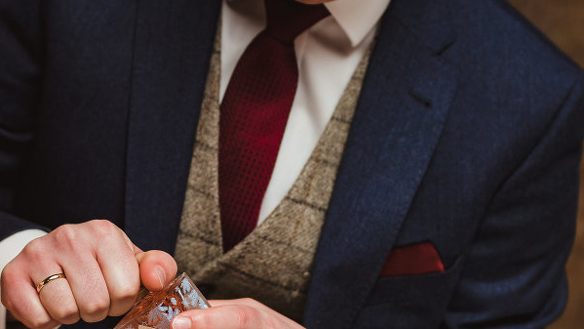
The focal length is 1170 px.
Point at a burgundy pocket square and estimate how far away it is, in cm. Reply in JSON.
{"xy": [412, 261], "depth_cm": 87.0}
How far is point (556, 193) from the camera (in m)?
0.893
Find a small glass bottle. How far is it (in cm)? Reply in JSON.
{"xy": [158, 323], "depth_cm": 67.9}
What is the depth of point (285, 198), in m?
0.846
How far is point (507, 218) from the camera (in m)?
0.886
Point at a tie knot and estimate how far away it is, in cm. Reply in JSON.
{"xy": [289, 15], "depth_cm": 85.5}
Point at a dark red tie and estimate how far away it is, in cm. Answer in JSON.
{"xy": [258, 112], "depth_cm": 85.3}
